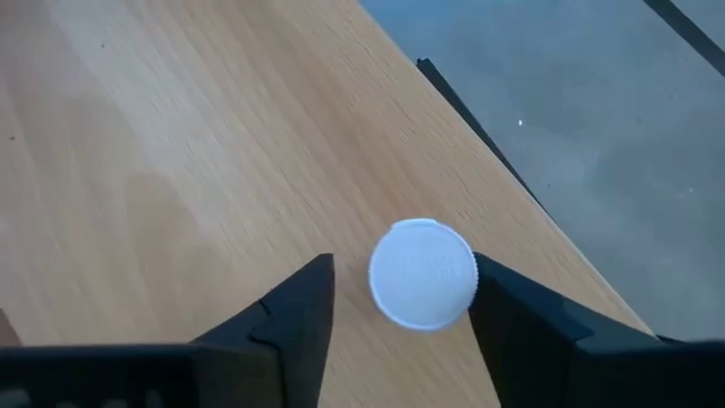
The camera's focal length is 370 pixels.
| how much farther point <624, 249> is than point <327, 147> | 0.968 metres |
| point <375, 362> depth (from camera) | 0.141 metres |
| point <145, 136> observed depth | 0.156 metres |
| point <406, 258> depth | 0.088 metres |
